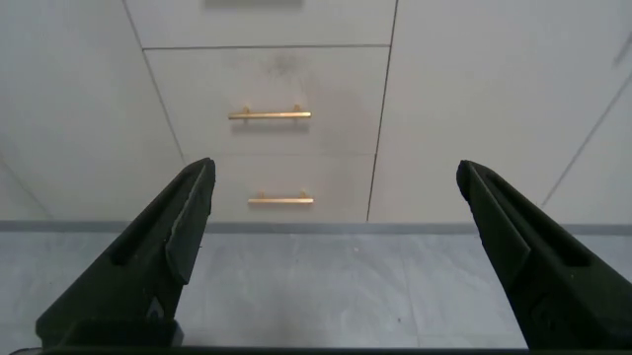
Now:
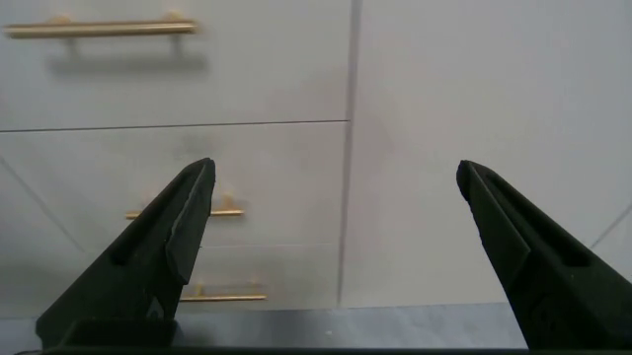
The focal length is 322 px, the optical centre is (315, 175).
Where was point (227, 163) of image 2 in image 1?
[307, 75]
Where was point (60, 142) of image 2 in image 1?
[199, 51]
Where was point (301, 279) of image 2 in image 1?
[340, 196]
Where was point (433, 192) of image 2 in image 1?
[449, 112]
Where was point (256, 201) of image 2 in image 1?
[320, 112]
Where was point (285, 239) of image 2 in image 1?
[335, 151]
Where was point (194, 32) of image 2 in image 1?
out of view
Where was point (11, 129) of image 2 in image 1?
[171, 40]
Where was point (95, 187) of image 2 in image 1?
[209, 92]
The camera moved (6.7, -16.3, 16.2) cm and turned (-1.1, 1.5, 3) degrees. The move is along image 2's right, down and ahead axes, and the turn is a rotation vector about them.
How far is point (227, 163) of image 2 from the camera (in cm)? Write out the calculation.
Same point in image 1: (307, 75)
Lens distortion: small
Without the rotation = (307, 75) rotated by (1.1, -1.5, -3) degrees = (293, 69)
Disparity in y = 69 - 163 = -94 px
Pixels from centre = 69 - 175 = -106 px
Depth = (focal length × move down - pixels from centre × move ahead) / disparity = (322 × (-16.3) - (-106) × 16.2) / (-94) = (-5248.6 - (-1717.2)) / (-94) = -3531.4 / (-94) = 37.6 cm
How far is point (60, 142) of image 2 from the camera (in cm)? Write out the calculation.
Same point in image 1: (199, 51)
Lens distortion: small
Without the rotation = (199, 51) rotated by (1.1, -1.5, -3) degrees = (182, 49)
Disparity in x = 182 - 60 = 122 px
Pixels from centre = 182 - 315 = -133 px
Depth = (focal length × move right - pixels from centre × move ahead) / disparity = (322 × 6.7 - (-133) × 16.2) / 122 = (2157.4 - (-2154.6)) / 122 = 4312 / 122 = 35.3 cm
